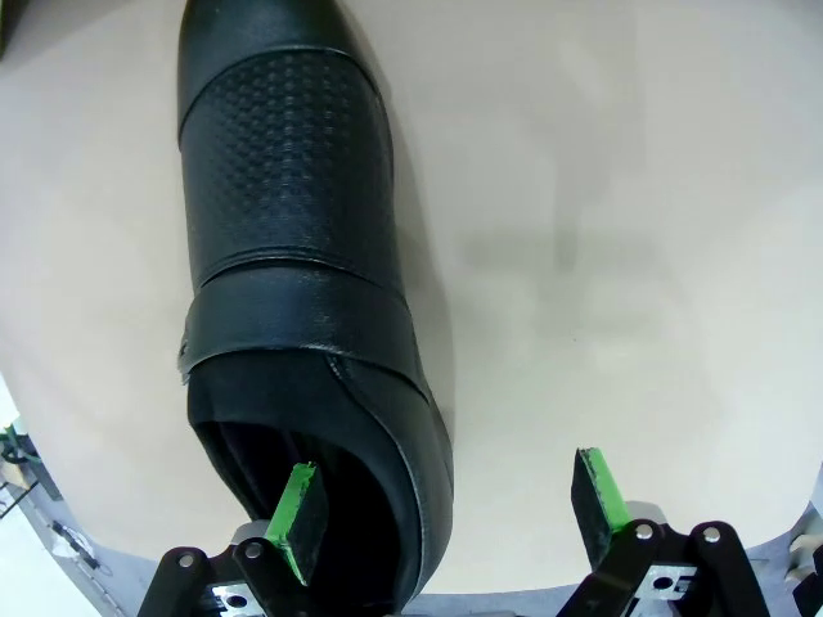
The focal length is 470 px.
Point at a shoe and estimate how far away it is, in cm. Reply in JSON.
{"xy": [289, 230], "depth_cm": 12.0}
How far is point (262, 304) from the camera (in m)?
0.114
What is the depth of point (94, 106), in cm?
18.8
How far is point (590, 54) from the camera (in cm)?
15.1
